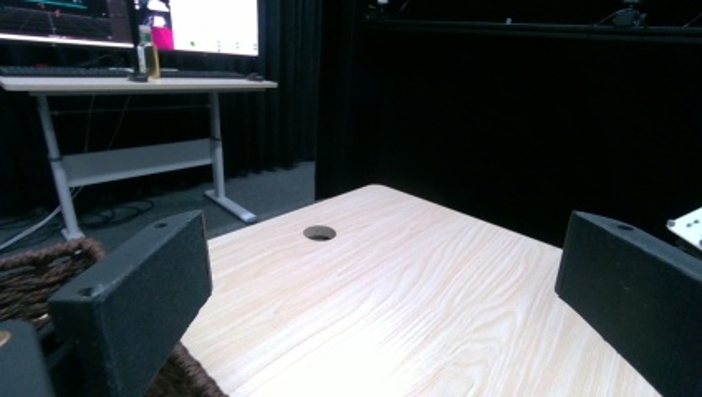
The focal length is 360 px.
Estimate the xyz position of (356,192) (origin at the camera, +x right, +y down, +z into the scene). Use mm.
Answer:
(11, -11, 708)

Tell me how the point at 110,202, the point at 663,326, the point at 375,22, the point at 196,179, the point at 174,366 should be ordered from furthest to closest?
1. the point at 196,179
2. the point at 110,202
3. the point at 375,22
4. the point at 174,366
5. the point at 663,326

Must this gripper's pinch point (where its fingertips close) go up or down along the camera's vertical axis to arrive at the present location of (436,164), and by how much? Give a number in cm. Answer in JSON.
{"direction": "up", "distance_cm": 14.4}

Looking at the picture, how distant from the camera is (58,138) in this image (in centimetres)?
172.5

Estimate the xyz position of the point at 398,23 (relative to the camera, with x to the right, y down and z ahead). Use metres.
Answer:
(0.192, -0.714, 1.463)

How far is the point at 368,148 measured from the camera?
1.820 metres

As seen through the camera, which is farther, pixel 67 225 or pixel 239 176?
pixel 239 176

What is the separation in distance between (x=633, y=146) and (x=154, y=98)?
2.134 meters

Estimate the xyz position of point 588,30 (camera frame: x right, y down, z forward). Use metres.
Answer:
(0.712, -0.504, 1.068)

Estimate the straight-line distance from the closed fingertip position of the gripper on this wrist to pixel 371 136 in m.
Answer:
1.735

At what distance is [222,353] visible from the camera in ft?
1.059

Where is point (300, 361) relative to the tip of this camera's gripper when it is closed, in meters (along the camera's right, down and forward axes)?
(-0.050, 0.151, 0.214)

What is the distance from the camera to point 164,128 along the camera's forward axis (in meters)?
2.029

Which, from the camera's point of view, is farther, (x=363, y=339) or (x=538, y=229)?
(x=538, y=229)

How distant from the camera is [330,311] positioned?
1.261 ft

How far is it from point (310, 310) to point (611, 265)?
0.340 metres

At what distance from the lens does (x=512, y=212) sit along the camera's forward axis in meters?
1.362

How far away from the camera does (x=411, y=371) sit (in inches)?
12.65

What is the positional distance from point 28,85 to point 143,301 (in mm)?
1547

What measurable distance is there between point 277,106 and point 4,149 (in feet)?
4.968

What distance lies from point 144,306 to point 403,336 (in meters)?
0.330

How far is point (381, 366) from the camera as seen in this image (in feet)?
1.063

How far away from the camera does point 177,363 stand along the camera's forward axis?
16.8 centimetres

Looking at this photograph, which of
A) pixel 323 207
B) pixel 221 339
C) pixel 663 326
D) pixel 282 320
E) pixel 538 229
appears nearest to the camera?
pixel 663 326

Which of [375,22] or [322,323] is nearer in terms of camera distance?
[322,323]

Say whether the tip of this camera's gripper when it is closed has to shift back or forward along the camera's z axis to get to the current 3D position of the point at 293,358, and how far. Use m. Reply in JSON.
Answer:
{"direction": "forward", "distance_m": 0.216}

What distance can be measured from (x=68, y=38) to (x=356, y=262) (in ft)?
5.720
